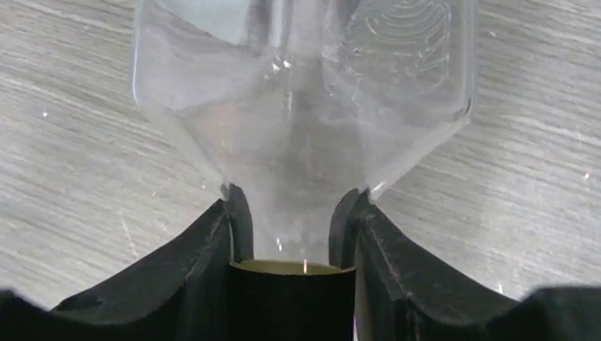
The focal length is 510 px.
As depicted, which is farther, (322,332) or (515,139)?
(515,139)

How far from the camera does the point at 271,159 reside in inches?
4.64

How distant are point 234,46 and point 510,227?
0.462 feet

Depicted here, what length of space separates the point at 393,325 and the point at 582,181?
0.15 m

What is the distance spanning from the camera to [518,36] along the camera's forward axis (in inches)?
7.68

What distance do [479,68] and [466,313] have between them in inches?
5.92

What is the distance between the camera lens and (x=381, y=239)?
4.25 inches

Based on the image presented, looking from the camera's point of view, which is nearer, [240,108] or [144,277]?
[144,277]

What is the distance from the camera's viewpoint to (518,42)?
19.5cm

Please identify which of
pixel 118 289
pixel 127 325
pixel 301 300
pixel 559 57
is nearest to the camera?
pixel 127 325

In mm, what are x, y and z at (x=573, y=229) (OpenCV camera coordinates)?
(107, 23, 200)

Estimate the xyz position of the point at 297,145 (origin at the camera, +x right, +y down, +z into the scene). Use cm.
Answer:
(-0.1, -0.6, 11.7)

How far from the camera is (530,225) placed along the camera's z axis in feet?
0.66

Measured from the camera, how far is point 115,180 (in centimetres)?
23.0

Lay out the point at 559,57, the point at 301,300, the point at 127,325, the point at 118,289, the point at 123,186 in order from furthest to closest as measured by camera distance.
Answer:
the point at 123,186, the point at 559,57, the point at 301,300, the point at 118,289, the point at 127,325

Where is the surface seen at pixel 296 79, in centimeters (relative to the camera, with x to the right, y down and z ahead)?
(-0.1, -2.1, 11.6)

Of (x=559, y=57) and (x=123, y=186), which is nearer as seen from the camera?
(x=559, y=57)

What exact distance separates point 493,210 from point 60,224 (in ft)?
0.62

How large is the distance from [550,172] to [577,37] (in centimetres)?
5.3

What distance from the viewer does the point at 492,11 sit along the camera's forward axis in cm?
19.5

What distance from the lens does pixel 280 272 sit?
0.356ft

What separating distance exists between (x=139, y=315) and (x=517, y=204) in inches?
6.85

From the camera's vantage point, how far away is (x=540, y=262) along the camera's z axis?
0.667 feet
